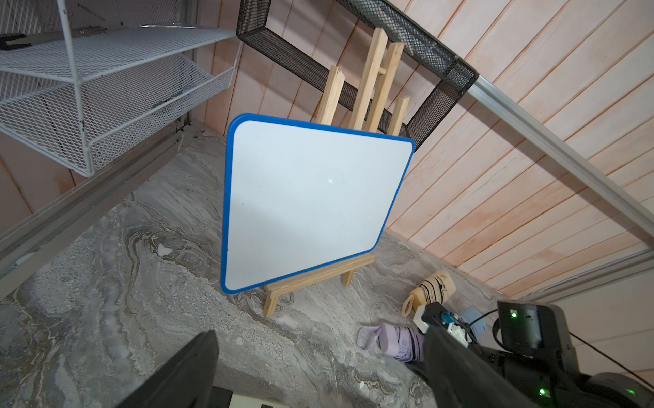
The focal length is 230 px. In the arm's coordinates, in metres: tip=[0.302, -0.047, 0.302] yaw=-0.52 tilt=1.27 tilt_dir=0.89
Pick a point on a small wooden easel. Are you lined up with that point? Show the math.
Small wooden easel: at (325, 271)
Where the gripper would land if lowered straight down: (216, 406)
Gap right in the image: about 0.106 m
Gap up in the image: about 0.154 m
Image right, in the arm's axes = (cos(yaw), sin(yaw)) = (cos(-0.52), sin(-0.52)) = (0.868, -0.497)
Image up, in the arm's axes = (-sin(yaw), cos(yaw)) = (0.497, 0.868)
Move = gap right * image right + gap up * image up = 0.106 * (0.868, -0.497) + 0.154 * (0.497, 0.868) = (0.169, 0.081) m
Target = tip + move = (0.302, -0.047) + (0.169, 0.081) = (0.471, 0.034) m
Length of the move = sqrt(0.169^2 + 0.081^2) = 0.187 m
Lined up (within 0.02 m)? 0.187 >= 0.02, so no
